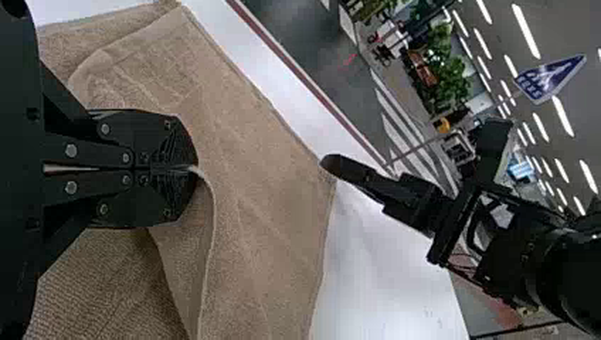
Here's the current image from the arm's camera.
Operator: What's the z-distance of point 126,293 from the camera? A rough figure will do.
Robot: 8 inches
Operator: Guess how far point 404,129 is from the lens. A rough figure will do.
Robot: 229 inches
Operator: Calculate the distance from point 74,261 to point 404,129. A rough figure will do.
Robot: 239 inches
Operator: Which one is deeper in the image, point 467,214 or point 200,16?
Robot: Point 200,16
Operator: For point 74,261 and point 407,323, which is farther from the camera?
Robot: Point 407,323
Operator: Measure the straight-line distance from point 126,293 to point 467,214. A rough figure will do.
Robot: 14 inches
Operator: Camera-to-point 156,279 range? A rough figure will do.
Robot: 9 inches
